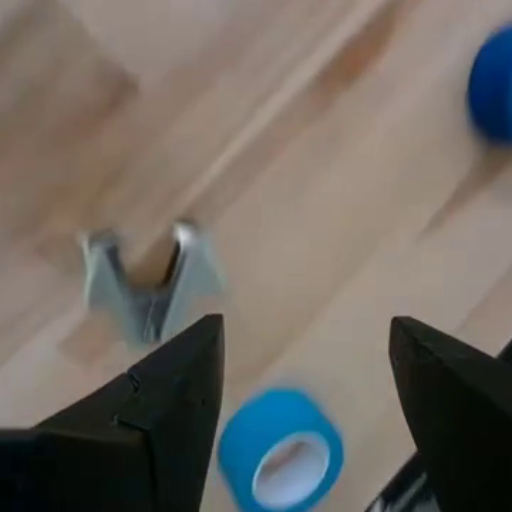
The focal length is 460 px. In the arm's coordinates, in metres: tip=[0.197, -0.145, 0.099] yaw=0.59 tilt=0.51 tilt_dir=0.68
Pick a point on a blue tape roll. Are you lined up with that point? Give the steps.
Blue tape roll: pixel (279, 447)
Spot straight below the gripper: (179, 246)
Offset right in the picture ~ 0.038 m
Offset up in the picture ~ -0.101 m
Picture right, in the arm's axes = (cos(yaw), sin(yaw)) = (cos(0.59), sin(0.59)) = (0.831, 0.556)
Picture up, in the arm's axes = (-sin(yaw), cos(yaw)) = (-0.556, 0.831)
Move = offset right * picture right + offset up * picture up = 0.038 * (0.831, 0.556) + (-0.101) * (-0.556, 0.831) = (0.088, -0.063) m
Target = tip + move = (0.197, -0.145) + (0.088, -0.063) = (0.285, -0.208) m
Distance to move = sqrt(0.088**2 + (-0.063)**2) = 0.108 m
Lined up (within 0.02 m)? 0.108 >= 0.02, so no
